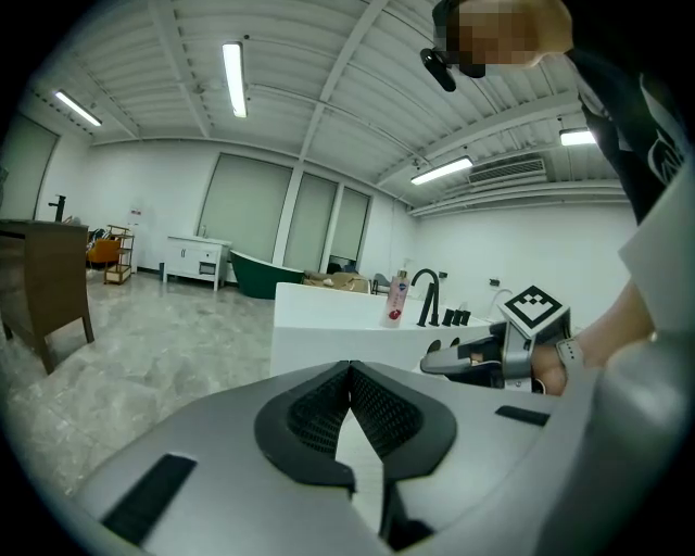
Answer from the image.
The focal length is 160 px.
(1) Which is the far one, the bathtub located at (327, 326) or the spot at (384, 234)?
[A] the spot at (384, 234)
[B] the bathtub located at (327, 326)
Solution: A
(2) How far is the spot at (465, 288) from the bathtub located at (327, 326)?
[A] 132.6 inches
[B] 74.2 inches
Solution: A
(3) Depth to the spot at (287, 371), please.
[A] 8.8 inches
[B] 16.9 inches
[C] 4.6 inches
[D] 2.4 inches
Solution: B
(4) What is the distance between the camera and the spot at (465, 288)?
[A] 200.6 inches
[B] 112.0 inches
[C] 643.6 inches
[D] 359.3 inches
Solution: B
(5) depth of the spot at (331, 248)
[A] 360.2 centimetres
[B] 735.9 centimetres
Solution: A
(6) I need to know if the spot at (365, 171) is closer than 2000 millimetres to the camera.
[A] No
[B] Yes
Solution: A
